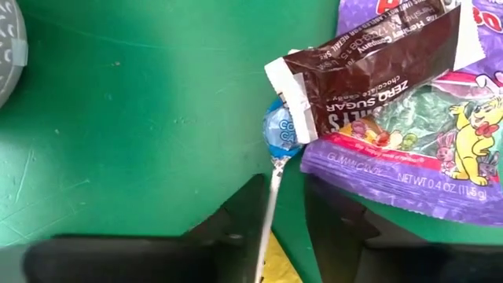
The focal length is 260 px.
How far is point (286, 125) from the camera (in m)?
0.088
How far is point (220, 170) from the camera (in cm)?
11.2
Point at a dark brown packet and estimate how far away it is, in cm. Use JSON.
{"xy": [348, 90], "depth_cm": 7.9}
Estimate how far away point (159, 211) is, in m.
0.115
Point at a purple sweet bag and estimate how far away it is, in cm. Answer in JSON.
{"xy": [411, 157], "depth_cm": 9.0}
